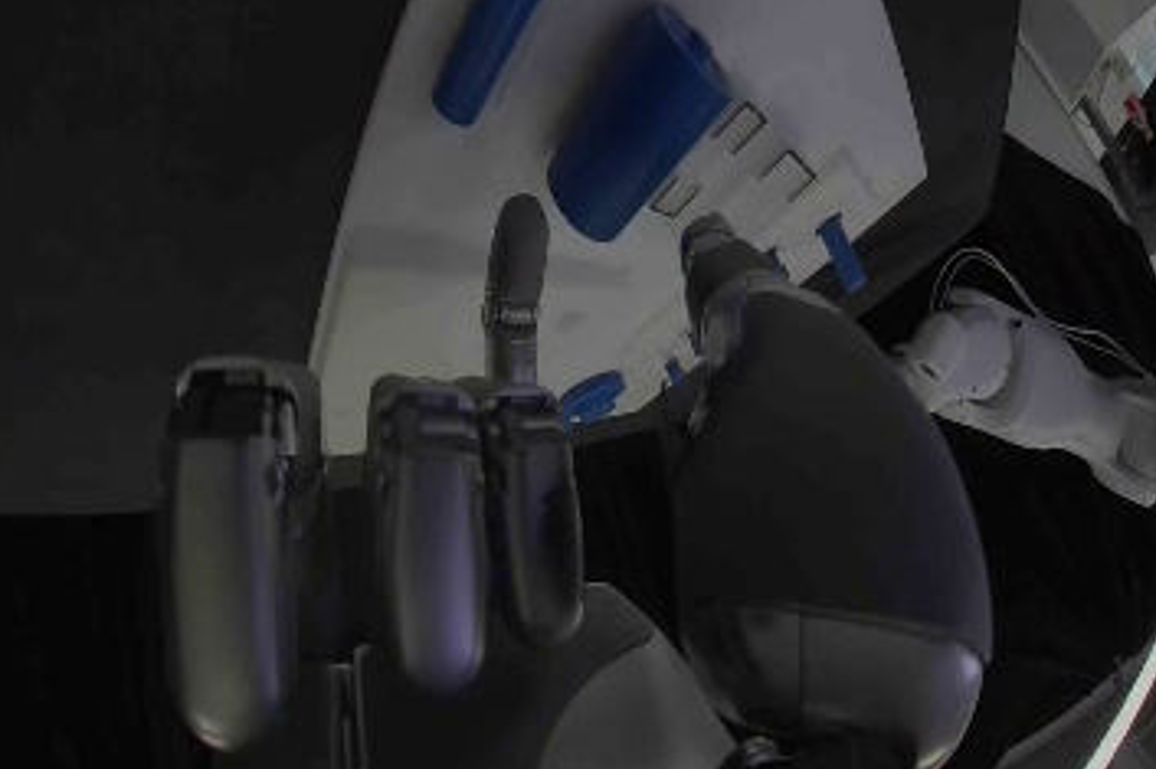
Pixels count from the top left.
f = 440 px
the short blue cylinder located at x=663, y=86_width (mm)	30
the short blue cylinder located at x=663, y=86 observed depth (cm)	11.2
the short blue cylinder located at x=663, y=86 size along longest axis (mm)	61
